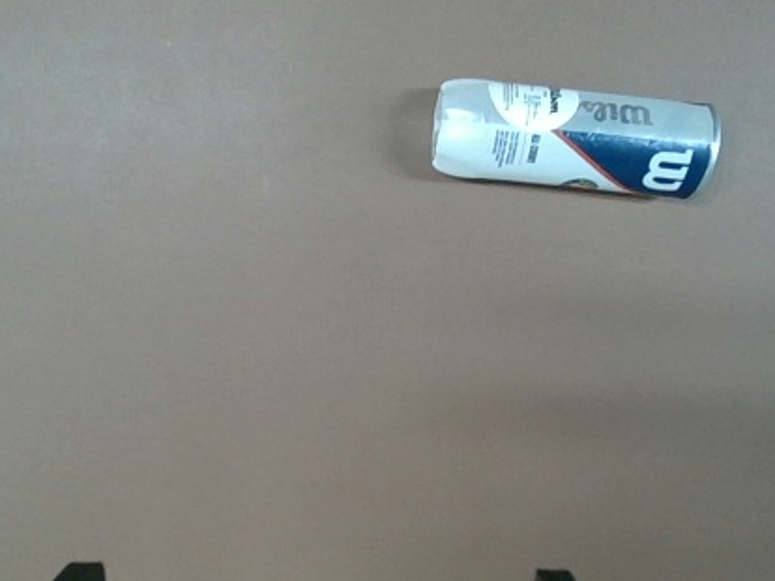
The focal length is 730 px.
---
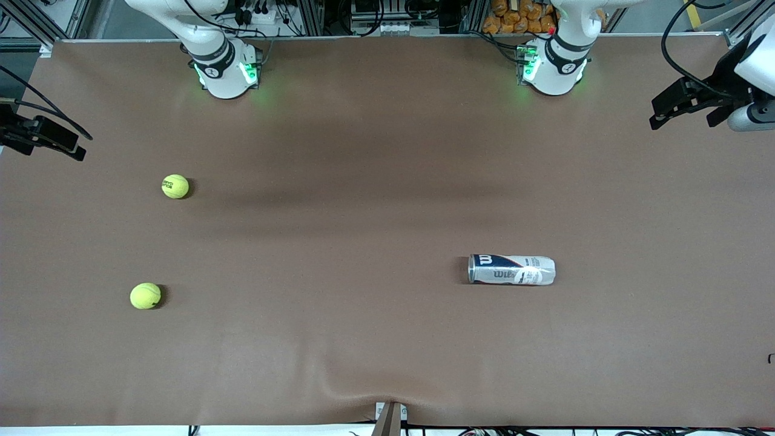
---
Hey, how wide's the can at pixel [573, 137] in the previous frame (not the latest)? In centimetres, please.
7.4
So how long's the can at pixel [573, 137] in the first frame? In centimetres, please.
21.6
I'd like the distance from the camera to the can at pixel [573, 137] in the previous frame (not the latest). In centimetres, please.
54.4
